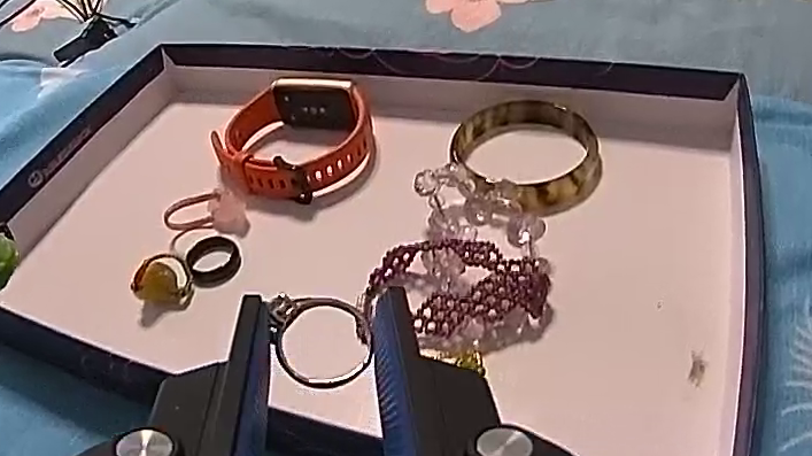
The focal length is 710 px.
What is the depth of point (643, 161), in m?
0.27
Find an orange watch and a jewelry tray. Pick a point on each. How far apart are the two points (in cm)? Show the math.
Orange watch: pixel (291, 101), depth ≈ 32.9 cm
Jewelry tray: pixel (642, 377), depth ≈ 19.1 cm
Difference in the image plane ≈ 14.3 cm
Depth difference = 32.9 - 19.1 = 13.8 cm
Distance = √(difference in the image plane² + depth difference²) = √(14.3² + 13.8²) = 19.9 cm
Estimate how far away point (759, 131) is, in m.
0.26
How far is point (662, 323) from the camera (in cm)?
20.4
